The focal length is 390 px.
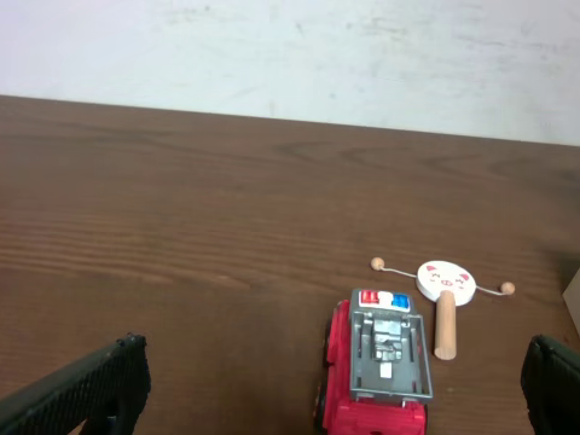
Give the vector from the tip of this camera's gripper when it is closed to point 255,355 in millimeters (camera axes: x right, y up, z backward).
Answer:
(-33, -63, -183)

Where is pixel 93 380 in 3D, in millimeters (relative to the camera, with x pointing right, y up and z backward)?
(-38, -32, -80)

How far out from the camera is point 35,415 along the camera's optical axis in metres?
0.067

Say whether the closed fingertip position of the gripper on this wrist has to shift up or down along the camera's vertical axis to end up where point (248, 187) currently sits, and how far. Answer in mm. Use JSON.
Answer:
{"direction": "up", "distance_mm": 67}

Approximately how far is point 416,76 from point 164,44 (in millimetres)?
356

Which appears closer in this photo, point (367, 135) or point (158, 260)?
point (158, 260)

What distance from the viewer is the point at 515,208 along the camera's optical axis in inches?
17.23

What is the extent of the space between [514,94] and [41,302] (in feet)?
2.036

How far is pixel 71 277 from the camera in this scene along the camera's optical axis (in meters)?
0.335

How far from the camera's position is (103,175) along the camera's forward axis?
1.508 feet

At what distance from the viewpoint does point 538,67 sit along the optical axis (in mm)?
522

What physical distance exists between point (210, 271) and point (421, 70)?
41.3 centimetres

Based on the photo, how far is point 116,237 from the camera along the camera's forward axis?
37.6 centimetres

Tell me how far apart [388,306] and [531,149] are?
491 millimetres

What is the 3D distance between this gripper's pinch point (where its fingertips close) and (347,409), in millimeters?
120

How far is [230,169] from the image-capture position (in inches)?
18.94

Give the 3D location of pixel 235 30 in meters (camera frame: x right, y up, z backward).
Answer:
(-0.073, 0.254, -0.542)

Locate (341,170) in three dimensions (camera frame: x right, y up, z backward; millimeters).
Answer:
(65, 58, -489)

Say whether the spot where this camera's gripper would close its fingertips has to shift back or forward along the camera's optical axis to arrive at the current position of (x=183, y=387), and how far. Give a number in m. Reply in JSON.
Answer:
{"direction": "forward", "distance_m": 0.164}

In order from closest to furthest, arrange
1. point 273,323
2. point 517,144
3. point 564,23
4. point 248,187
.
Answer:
1. point 273,323
2. point 248,187
3. point 564,23
4. point 517,144

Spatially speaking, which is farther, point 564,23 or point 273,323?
point 564,23

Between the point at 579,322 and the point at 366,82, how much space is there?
1.337 ft

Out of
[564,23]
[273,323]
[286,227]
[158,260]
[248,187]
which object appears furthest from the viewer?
[564,23]

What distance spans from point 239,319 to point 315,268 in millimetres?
83

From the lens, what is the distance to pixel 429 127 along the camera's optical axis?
1.942 ft

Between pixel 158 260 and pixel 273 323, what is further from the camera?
pixel 158 260

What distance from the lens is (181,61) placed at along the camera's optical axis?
1.882 feet
